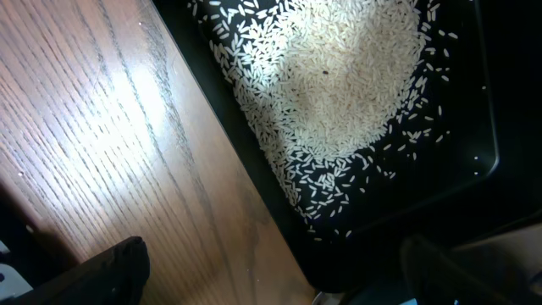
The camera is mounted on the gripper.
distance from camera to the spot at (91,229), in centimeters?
Depth: 21.1cm.
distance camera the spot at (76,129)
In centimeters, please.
Somewhere near 18.2cm.
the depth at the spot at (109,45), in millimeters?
Its depth is about 165mm.
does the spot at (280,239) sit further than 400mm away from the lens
no
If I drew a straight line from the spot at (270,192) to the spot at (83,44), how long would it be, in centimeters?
About 15.2cm, straight-line.
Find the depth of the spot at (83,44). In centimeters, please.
Maybe 16.4cm.
